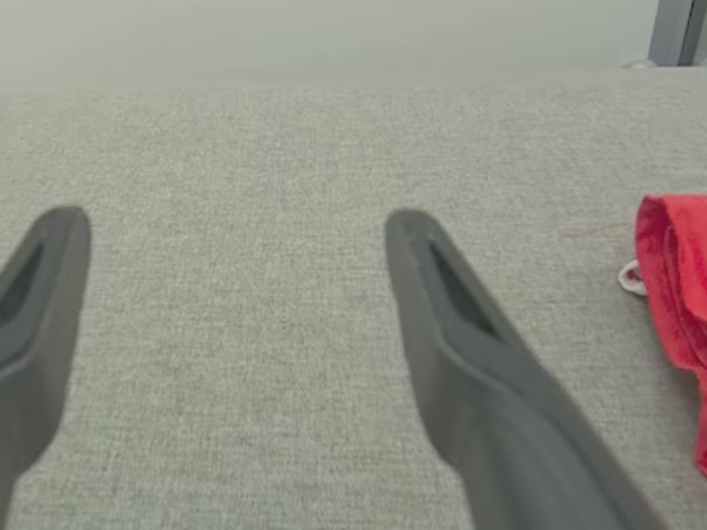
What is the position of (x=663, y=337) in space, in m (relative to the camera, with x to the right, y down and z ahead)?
(0.092, 0.021, 0.246)

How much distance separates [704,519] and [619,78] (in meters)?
0.286

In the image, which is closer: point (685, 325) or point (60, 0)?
point (685, 325)

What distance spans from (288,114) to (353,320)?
172mm

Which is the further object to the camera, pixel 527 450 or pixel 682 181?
pixel 682 181

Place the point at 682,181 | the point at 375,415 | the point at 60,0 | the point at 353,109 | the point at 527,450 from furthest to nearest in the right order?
the point at 60,0, the point at 353,109, the point at 682,181, the point at 375,415, the point at 527,450

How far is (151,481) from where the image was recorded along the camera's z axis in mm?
219

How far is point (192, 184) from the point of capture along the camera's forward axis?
1.135 feet

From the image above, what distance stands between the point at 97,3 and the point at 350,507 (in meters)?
0.658

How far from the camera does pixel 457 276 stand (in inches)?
3.70

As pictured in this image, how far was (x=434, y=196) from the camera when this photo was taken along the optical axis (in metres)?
0.329

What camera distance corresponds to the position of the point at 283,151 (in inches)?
14.59

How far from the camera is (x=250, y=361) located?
0.835ft

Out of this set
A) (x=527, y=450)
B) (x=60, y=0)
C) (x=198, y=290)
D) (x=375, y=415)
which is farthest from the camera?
(x=60, y=0)

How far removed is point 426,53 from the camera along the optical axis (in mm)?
750

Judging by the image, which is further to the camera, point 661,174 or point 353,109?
point 353,109

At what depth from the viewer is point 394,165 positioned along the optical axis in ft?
1.165

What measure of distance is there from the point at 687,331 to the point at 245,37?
595mm

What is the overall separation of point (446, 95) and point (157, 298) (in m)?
0.214

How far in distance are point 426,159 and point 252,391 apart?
159 millimetres

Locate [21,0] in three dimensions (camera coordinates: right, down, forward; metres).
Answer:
(-0.335, -0.267, 0.727)

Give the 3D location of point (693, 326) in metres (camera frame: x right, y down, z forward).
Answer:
(0.098, 0.017, 0.241)

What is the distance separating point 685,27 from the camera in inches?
29.39
